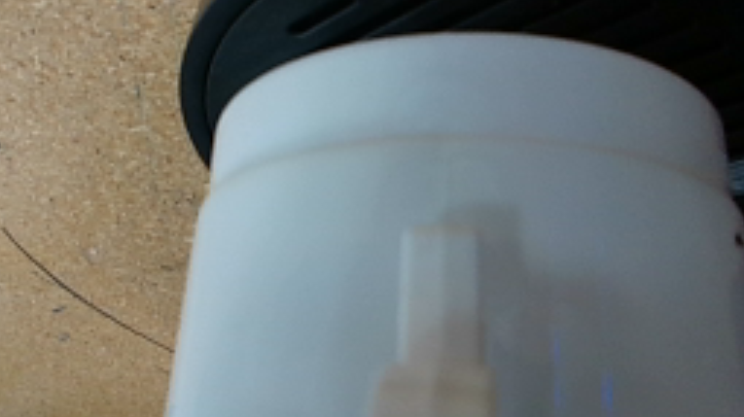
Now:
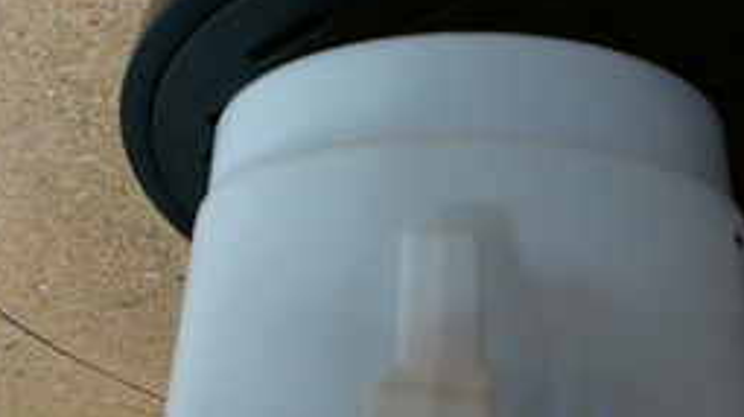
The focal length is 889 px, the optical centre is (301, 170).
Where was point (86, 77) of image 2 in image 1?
[142, 55]
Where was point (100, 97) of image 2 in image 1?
[154, 73]
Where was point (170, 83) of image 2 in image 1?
[223, 53]
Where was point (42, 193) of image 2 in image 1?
[97, 162]
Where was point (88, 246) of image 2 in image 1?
[136, 211]
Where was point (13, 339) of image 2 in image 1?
[61, 303]
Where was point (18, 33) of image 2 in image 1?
[86, 16]
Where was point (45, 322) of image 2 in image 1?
[92, 285]
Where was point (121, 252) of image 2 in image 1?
[164, 217]
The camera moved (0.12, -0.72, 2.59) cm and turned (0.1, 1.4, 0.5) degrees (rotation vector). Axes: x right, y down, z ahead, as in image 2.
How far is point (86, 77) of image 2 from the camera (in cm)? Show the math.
Match in image 1: (142, 55)
Lens distortion: small
With the camera's turn undone = (142, 55) rotated by (-0.1, -1.4, -0.5) degrees = (119, 58)
Parallax in x = 119 − 86 = 33 px
Pixels from centre = 119 − 301 = -182 px
Depth = (focal length × move right − pixels from centre × move ahead) ÷ parallax = (889 × 0.12 − (-182) × 2.59) ÷ 33 = (106.68 − (-471.38)) ÷ 33 = 578.06 ÷ 33 = 17.5 cm
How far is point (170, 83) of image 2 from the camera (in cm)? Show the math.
Match in image 1: (223, 53)
Lens distortion: small
With the camera's turn undone = (223, 53) rotated by (-0.1, -1.4, -0.5) degrees = (200, 55)
Parallax in x = 200 − 170 = 30 px
Pixels from centre = 200 − 301 = -101 px
Depth = (focal length × move right − pixels from centre × move ahead) ÷ parallax = (889 × 0.12 − (-101) × 2.59) ÷ 30 = (106.68 − (-261.59)) ÷ 30 = 368.27 ÷ 30 = 12.3 cm
